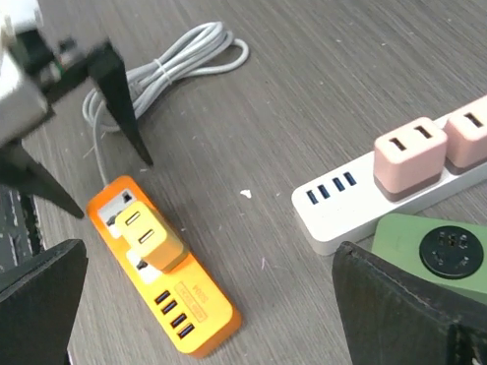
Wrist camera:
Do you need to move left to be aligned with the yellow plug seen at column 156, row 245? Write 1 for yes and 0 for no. 1
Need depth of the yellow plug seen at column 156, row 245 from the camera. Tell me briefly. 28.3 centimeters from the camera.
